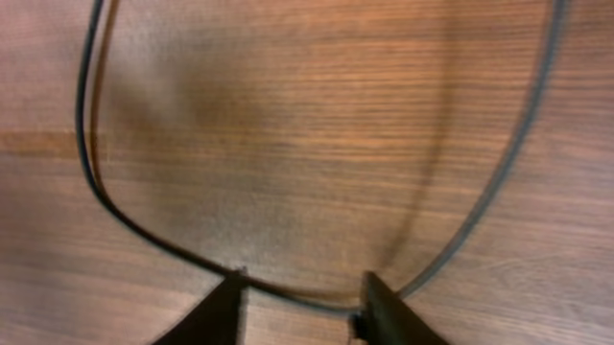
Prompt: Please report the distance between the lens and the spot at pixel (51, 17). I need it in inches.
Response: 6.8 inches or so.

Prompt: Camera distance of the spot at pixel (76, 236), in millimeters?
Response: About 192 millimeters from the camera.

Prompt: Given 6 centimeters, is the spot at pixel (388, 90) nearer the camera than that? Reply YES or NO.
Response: NO.

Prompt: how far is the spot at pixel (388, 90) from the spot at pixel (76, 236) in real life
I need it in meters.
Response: That's roughly 0.202 meters.

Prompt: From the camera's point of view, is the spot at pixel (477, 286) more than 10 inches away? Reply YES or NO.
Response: NO.

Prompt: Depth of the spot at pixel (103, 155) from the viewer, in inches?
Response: 7.0 inches.

